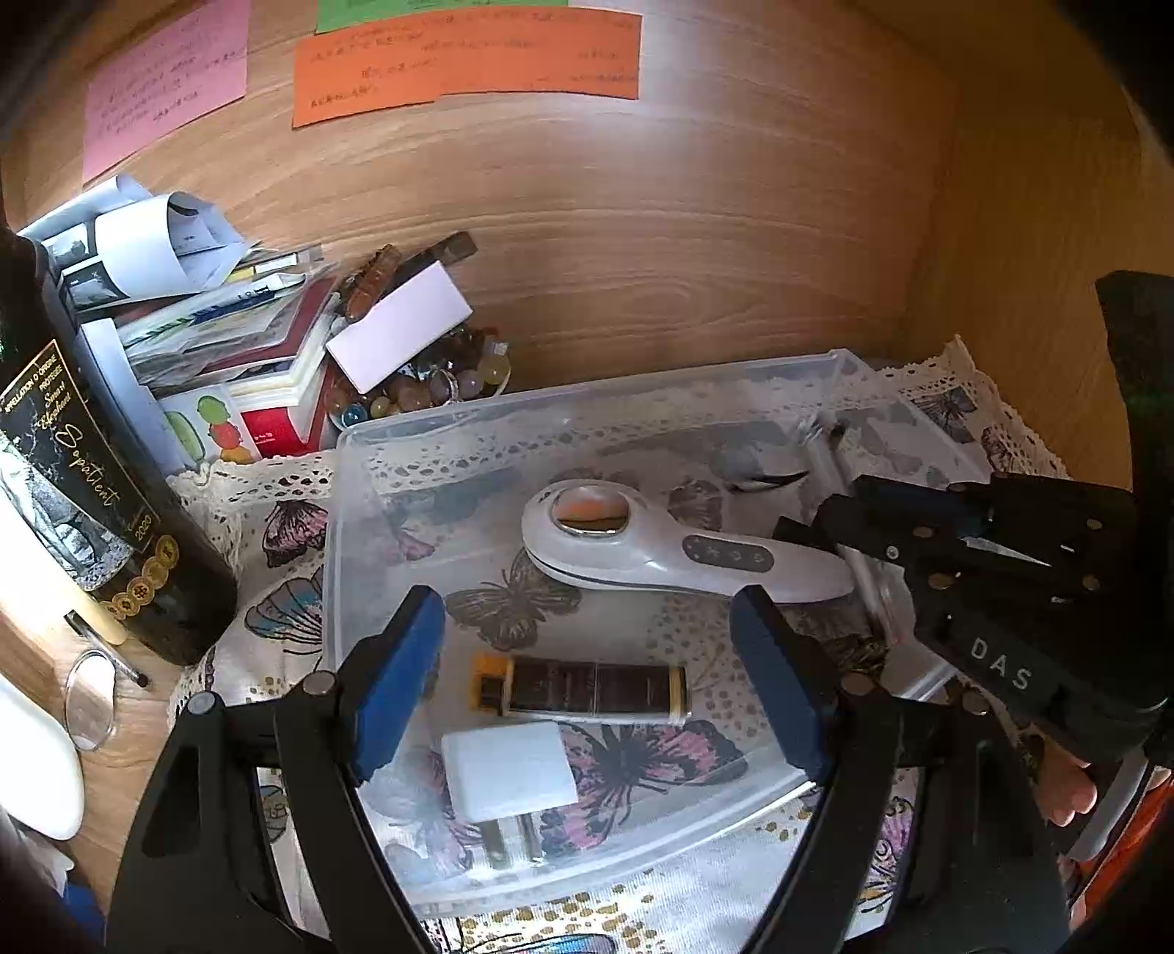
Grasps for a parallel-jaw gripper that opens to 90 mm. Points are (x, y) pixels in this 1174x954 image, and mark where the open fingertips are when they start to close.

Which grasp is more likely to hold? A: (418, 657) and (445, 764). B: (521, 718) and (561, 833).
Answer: B

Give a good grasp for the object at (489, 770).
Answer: [[497, 715], [533, 850]]

